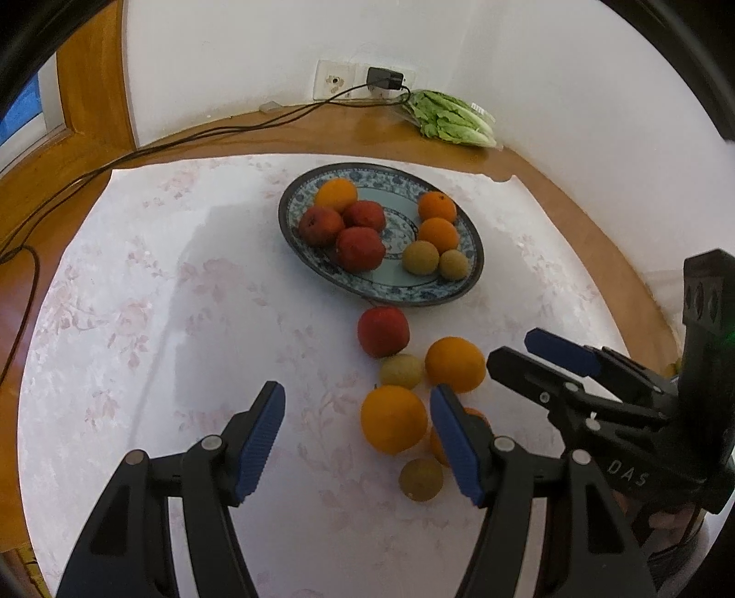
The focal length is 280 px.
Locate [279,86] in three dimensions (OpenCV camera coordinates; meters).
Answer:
(-0.133, -0.401, 0.363)

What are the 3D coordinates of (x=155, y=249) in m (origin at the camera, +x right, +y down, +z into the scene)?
(-0.161, -0.053, 0.181)

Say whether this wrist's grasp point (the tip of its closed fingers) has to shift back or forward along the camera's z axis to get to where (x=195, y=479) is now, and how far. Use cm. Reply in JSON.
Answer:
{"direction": "back", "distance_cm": 7.4}

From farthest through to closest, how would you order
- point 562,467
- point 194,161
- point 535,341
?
1. point 194,161
2. point 535,341
3. point 562,467

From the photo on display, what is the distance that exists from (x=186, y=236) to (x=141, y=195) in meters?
0.109

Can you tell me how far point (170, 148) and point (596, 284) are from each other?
0.656 metres

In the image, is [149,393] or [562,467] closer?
[562,467]

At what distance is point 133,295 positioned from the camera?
0.157 m

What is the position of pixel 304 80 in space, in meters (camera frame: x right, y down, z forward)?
(-0.092, -0.428, 0.379)

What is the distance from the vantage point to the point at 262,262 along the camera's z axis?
0.638ft

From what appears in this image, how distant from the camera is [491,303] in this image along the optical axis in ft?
0.726

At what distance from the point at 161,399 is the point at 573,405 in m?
0.211

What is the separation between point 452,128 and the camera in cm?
41.4

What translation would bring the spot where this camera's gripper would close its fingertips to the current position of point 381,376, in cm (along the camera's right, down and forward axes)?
(1.5, 0.0, 2.4)

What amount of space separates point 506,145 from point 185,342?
78.2 cm

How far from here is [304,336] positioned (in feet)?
0.562

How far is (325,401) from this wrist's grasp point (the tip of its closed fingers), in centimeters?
3.2

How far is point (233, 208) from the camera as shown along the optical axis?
22.1cm

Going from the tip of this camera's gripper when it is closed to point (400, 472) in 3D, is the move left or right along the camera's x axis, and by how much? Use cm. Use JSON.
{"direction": "right", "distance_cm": 2.4}

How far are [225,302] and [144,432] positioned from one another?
0.099 m

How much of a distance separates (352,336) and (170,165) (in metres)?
0.304

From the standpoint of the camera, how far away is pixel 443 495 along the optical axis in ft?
0.443

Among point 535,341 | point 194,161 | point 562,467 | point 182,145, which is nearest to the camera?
point 562,467

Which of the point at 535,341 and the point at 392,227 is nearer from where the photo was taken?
the point at 535,341

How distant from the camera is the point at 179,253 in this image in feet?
0.604

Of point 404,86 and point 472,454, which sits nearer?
point 472,454

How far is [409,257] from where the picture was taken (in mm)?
200
